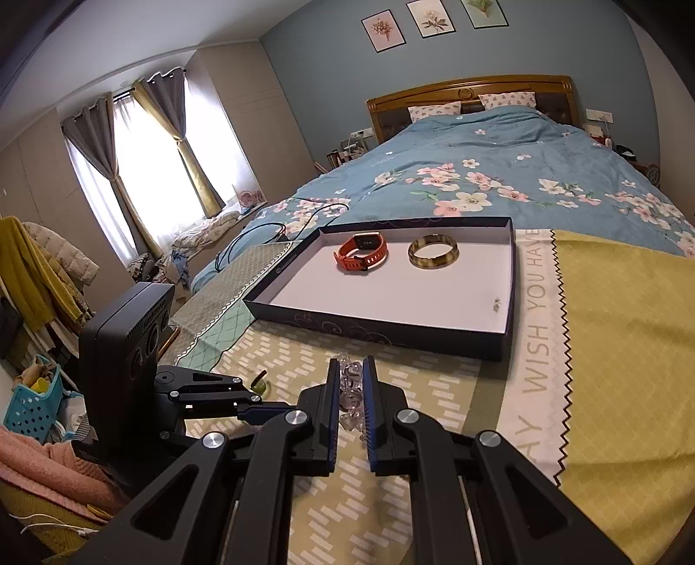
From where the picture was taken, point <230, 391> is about 18 centimeters away.
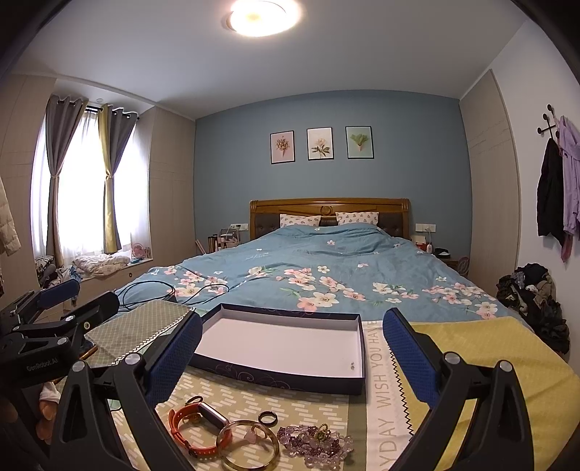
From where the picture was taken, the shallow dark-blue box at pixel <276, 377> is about 25 centimeters away.
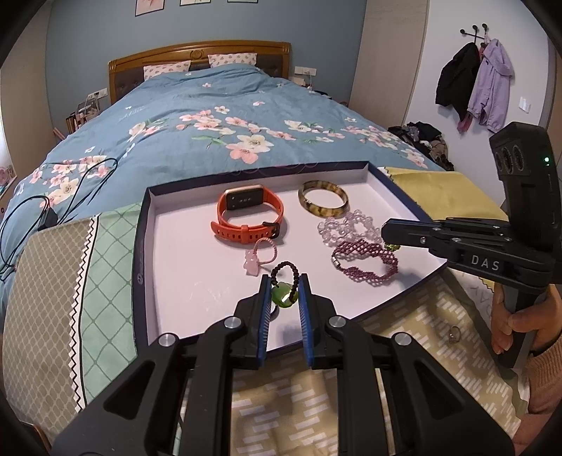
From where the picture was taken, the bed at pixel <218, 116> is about 66 centimeters away.
